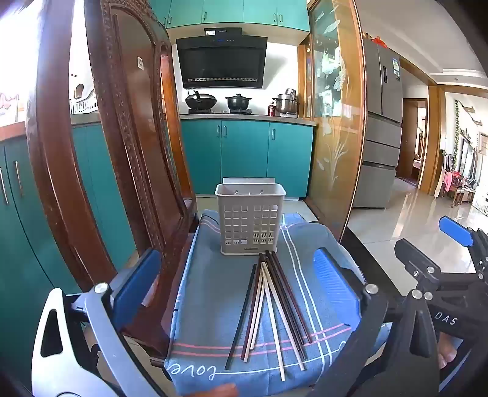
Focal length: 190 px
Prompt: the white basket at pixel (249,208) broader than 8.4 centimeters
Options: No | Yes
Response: Yes

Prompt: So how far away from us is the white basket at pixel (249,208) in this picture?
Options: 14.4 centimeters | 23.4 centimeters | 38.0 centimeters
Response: 38.0 centimeters

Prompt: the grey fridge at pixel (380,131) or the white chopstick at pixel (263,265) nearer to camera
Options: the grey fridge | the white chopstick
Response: the white chopstick

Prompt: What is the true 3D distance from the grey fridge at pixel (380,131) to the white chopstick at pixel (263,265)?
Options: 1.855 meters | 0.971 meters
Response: 1.855 meters

